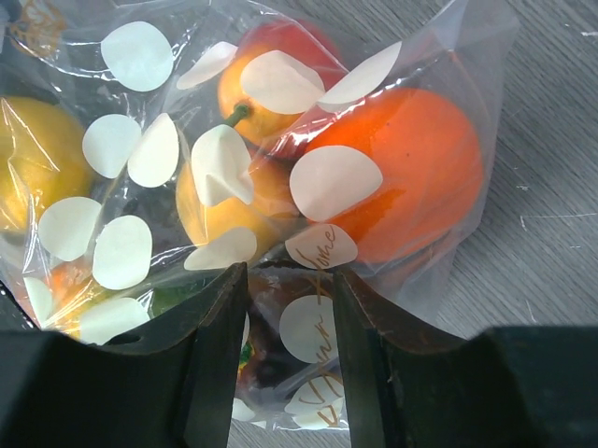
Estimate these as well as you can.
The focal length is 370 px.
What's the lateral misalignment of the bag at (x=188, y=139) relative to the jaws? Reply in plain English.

The arm's lateral step to align the jaws with the bag at (x=188, y=139) is 1.3 in to the left.

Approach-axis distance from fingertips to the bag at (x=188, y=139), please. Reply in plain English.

The bag at (x=188, y=139) lies ahead of the gripper tips, along the gripper axis, by 0.9 in.

